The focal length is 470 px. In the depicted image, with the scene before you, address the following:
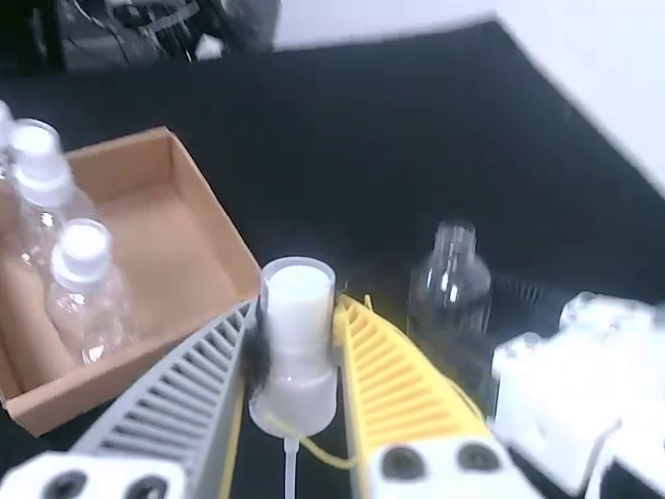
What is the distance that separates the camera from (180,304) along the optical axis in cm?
36.0

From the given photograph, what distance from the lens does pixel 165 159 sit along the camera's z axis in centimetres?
41.1

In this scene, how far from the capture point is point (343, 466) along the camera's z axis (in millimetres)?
317

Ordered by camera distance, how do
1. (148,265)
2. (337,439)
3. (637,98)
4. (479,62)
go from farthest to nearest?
1. (479,62)
2. (637,98)
3. (148,265)
4. (337,439)

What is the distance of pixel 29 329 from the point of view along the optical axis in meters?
0.322

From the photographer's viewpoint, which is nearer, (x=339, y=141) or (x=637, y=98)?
(x=339, y=141)

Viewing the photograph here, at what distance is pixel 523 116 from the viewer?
649mm

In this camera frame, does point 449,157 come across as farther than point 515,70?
No

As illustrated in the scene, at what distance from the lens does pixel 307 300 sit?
11.6cm

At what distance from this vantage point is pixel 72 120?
0.450 metres

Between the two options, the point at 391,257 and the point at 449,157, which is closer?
the point at 391,257

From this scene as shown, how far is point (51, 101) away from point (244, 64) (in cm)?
21.7

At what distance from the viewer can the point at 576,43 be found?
64.0cm

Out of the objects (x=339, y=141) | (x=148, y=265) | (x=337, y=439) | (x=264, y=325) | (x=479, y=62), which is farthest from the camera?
(x=479, y=62)

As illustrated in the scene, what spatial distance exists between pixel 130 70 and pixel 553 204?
495 mm

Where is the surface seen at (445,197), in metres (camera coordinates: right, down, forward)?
(0.135, -0.052, 0.511)

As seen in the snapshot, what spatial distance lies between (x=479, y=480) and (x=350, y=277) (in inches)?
13.50

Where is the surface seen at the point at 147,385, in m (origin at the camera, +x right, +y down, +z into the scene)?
(-0.034, 0.027, 0.092)

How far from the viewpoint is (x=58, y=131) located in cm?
43.8

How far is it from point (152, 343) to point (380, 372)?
24.7 cm

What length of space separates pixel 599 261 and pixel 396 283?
24.3 cm

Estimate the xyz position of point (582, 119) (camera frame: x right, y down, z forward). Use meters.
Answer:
(0.377, -0.181, 0.684)

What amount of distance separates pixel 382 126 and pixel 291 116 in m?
0.110
